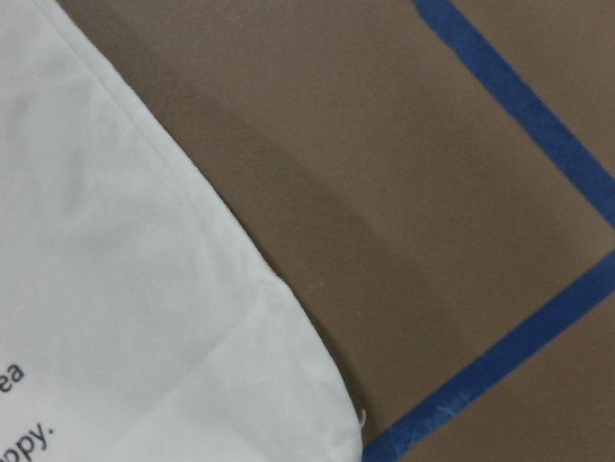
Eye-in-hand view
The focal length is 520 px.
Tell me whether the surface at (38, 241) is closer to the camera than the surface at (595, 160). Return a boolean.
False
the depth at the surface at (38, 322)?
19.1 cm.
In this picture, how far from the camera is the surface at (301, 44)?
17.5 cm.
